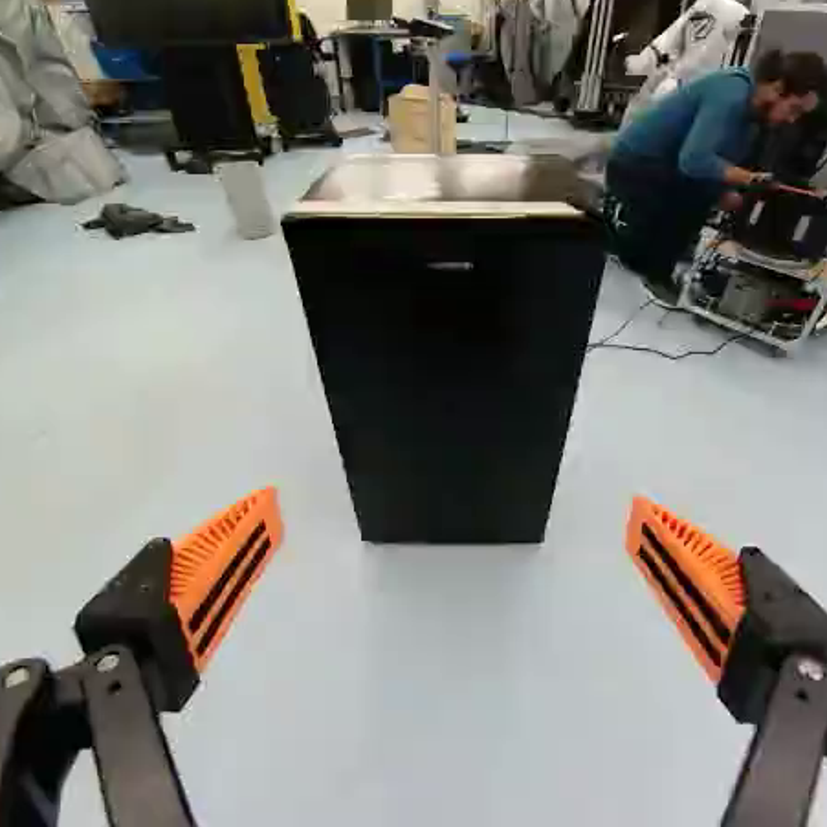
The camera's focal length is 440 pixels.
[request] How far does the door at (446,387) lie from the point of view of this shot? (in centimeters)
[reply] 75.4 centimeters
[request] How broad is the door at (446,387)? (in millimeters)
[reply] 431 millimeters
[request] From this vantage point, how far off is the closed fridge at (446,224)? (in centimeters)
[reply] 58.4 centimeters
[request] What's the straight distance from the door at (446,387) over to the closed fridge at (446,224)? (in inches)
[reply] 10.7 inches
